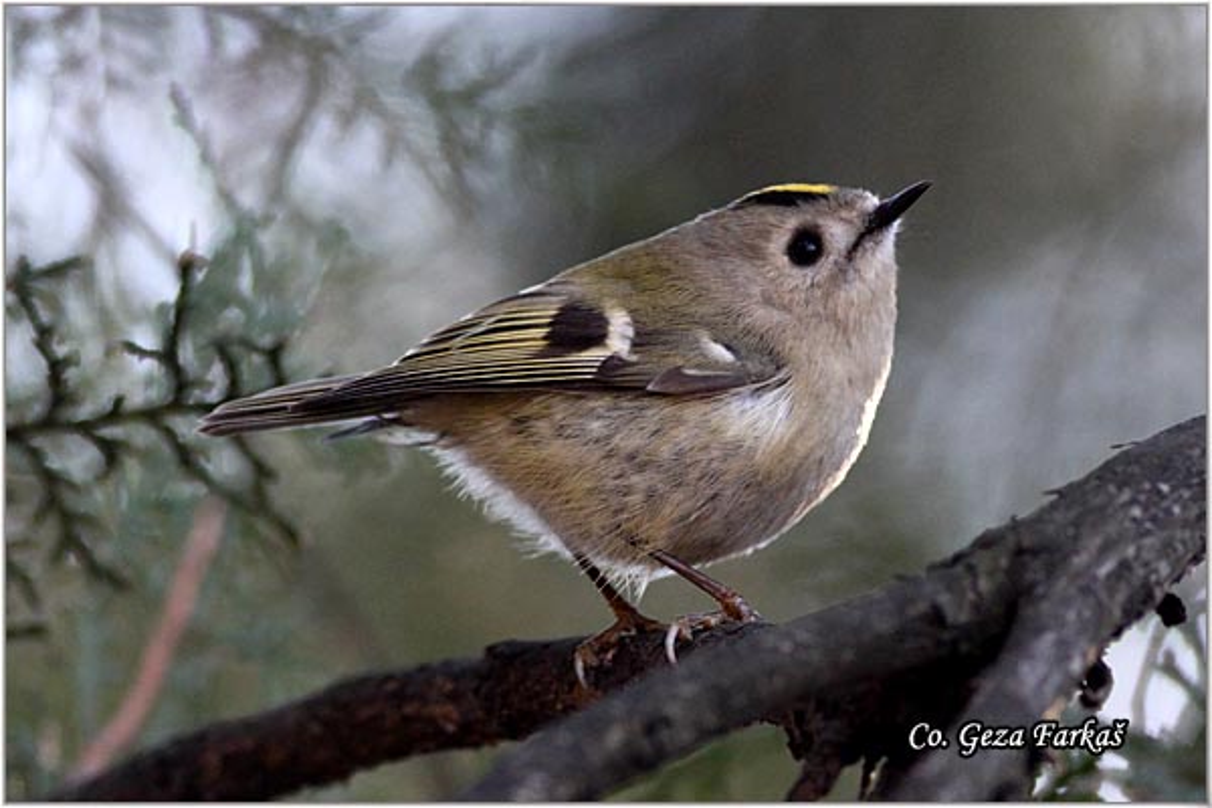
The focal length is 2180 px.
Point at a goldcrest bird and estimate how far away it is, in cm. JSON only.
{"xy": [649, 394], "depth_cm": 24.7}
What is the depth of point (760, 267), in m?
0.27
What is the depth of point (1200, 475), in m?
0.19
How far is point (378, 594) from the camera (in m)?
0.33
